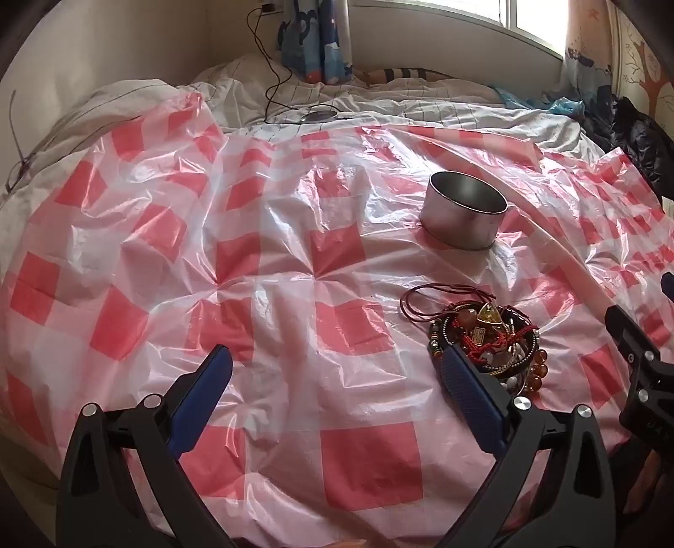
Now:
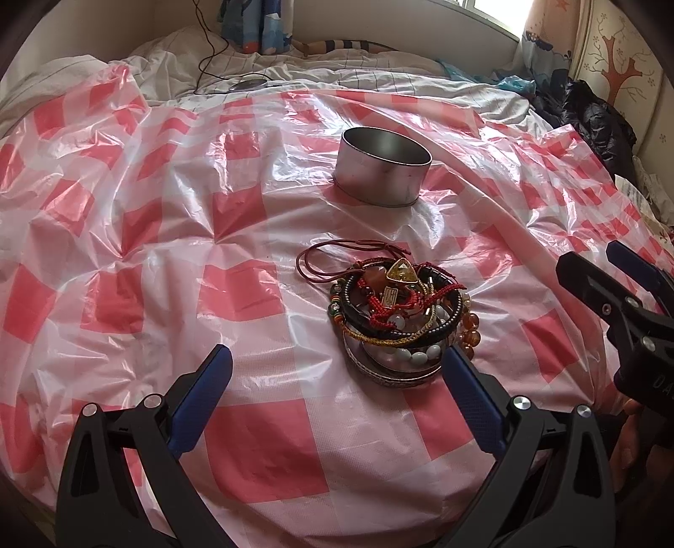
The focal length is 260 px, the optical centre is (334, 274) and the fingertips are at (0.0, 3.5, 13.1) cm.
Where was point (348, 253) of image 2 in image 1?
[442, 295]
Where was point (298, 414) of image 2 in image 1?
[408, 434]
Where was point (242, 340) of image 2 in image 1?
[359, 372]
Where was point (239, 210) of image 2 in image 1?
[337, 249]
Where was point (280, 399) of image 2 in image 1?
[394, 422]
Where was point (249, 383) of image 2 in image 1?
[368, 409]
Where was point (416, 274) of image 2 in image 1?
[500, 316]
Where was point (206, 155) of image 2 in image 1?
[298, 192]
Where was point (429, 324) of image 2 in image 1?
[512, 360]
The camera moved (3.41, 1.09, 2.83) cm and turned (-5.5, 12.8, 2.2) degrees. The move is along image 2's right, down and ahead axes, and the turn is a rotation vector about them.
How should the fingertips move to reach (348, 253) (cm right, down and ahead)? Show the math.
In image 1: (442, 295)
Lens distortion: too large to triangulate
Estimated depth ≈ 20.7 cm
Right of the camera = (x - centre x) * depth / focal length = (348 - 334) * 20.7 / 260 = 1.1 cm
Down from the camera = (y - centre y) * depth / focal length = (253 - 274) * 20.7 / 260 = -1.7 cm
Offset = (right, down, depth) - fingertips = (1.1, -1.7, 20.7) - (0.0, 3.5, 13.1) = (1.1, -5.2, 7.6) cm
Would the fingertips close on that exact spot? no
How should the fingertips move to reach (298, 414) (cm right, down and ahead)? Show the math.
In image 1: (408, 434)
Lens distortion: too large to triangulate
Estimated depth ≈ 11.4 cm
Right of the camera ≈ -1.8 cm
Down from the camera ≈ 6.9 cm
Offset = (right, down, depth) - fingertips = (-1.8, 6.9, 11.4) - (0.0, 3.5, 13.1) = (-1.8, 3.4, -1.7) cm
Would the fingertips close on that exact spot? no
